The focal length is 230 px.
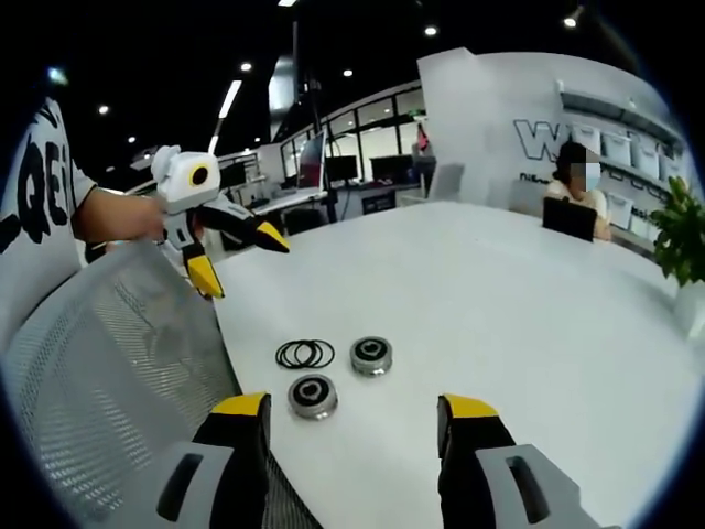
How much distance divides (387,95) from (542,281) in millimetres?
3667

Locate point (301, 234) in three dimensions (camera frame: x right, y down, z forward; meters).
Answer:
(-0.172, -0.149, 0.731)

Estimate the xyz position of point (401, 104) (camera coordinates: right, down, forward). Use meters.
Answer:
(0.720, -2.704, 2.781)

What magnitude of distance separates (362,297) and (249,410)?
0.884ft

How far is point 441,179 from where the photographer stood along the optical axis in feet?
5.219

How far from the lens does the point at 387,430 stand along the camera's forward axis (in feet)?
0.513

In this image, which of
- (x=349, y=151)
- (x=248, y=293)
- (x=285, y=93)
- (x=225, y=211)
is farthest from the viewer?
(x=349, y=151)

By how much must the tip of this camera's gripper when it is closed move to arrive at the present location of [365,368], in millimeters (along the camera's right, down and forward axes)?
(6, 21, 81)

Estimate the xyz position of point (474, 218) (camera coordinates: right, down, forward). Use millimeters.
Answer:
(442, -227, 762)

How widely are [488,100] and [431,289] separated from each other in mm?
2517

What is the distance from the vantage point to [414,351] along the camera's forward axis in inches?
9.23

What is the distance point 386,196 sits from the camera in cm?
221.9

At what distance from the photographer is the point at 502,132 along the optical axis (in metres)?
1.615

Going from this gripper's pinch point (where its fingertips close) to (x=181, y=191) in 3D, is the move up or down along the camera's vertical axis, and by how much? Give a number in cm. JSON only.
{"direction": "up", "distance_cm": 15.2}

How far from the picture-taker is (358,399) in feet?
0.613

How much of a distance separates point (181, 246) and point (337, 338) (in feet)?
0.666

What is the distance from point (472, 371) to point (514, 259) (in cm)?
34.8

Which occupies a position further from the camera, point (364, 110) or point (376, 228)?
point (364, 110)

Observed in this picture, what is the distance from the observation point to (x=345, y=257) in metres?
0.501

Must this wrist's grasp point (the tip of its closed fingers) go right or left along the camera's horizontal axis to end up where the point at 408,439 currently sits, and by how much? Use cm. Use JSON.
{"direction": "right", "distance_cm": 3.7}

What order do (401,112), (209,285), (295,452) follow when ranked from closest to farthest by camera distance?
(295,452) → (209,285) → (401,112)

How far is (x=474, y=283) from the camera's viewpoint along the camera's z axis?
347 mm

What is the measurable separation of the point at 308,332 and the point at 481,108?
265.2 centimetres

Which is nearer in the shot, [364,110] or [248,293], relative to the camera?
[248,293]

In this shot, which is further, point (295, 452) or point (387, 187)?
point (387, 187)

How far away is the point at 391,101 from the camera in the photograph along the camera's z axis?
2874 mm

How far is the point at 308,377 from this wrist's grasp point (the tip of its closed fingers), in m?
0.086
